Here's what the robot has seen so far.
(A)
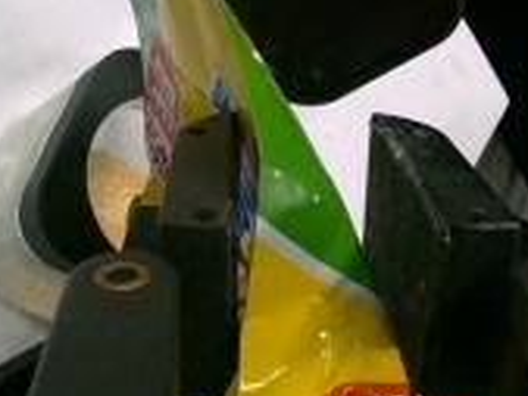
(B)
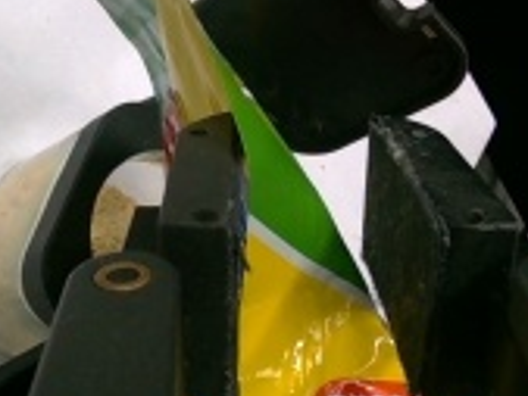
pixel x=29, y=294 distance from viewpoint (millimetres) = 187
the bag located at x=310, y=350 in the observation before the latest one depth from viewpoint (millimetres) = 98
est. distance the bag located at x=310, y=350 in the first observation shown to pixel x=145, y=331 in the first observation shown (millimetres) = 39
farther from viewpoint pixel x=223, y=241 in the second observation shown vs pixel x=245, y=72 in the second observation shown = pixel x=245, y=72 in the second observation shown
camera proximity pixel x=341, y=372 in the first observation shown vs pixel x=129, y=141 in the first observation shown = pixel x=341, y=372 in the first observation shown
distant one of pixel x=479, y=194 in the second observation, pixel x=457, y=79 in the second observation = pixel x=457, y=79 in the second observation
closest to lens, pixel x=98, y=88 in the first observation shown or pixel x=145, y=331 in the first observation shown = pixel x=145, y=331 in the first observation shown
